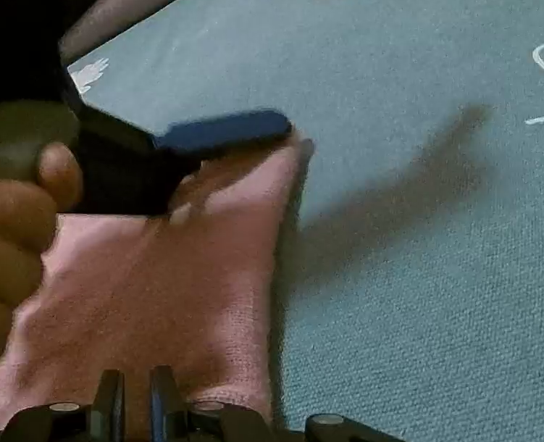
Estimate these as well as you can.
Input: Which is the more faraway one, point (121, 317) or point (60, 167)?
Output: Point (121, 317).
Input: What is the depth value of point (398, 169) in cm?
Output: 19.7 centimetres.
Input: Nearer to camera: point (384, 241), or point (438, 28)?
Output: Point (384, 241).
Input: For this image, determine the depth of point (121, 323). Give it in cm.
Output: 18.4 centimetres.
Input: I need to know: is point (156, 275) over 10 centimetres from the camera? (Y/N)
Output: Y.
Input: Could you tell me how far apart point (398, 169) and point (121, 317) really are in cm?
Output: 11.6 centimetres.
